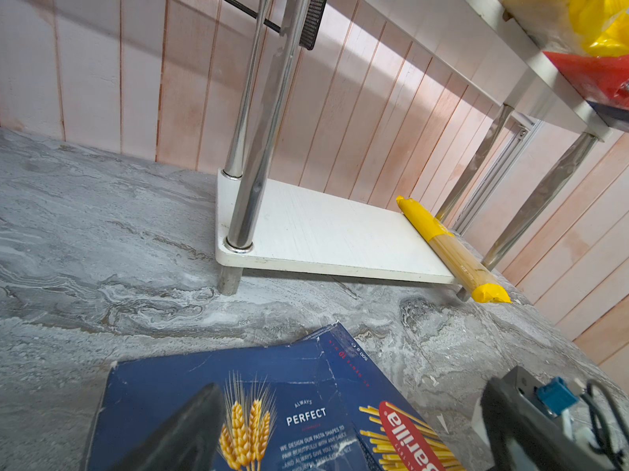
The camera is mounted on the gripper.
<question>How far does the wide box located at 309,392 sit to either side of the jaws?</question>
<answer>1.2 inches to the left</answer>
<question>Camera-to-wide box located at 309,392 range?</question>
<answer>approx. 7.3 inches</answer>
